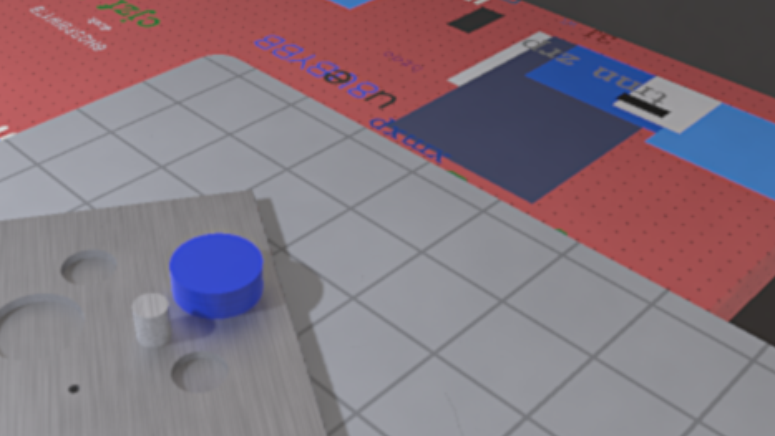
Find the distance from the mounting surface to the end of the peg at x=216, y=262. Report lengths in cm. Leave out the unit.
1.5
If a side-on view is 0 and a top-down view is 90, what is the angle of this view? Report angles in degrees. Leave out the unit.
37
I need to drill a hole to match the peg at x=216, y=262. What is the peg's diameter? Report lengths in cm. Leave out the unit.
4.0
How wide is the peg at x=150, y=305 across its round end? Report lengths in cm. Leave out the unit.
1.5
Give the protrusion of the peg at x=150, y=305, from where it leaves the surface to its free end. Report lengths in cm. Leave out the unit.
1.7
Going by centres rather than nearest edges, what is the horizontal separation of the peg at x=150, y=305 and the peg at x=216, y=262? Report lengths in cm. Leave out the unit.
3.8
